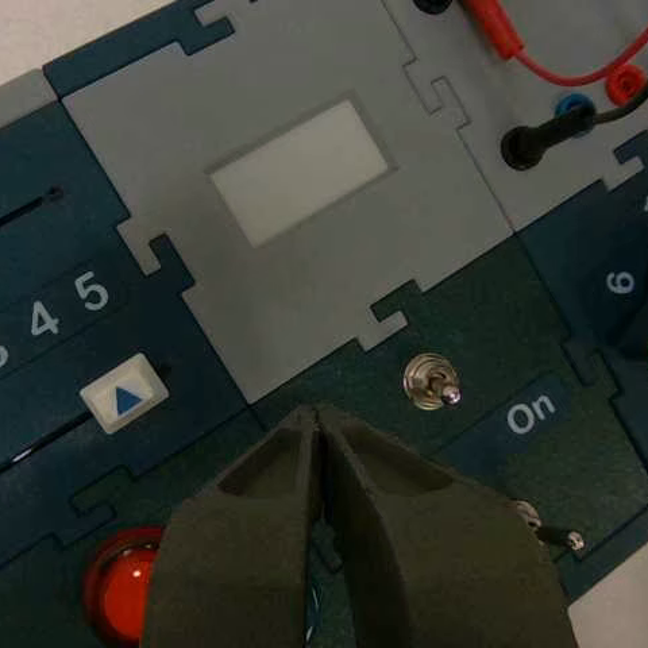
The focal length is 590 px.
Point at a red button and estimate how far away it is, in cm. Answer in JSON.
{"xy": [120, 594], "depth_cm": 14.7}
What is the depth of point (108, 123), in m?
0.16
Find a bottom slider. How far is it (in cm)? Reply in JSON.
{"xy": [123, 400], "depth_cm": 14.3}
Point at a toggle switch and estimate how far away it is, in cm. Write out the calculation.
Location: (429, 384)
Opposite edges: (427, 352), (434, 409)
Size in the image = sqrt((434 - 427)^2 + (409 - 352)^2) = 57 px
Actual size: about 1.7 cm
Distance from the camera = focal length * actual size / size in the image = 590 * 1.7 / 57 = 17.6 cm
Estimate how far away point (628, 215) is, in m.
0.19
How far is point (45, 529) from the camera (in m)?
0.15
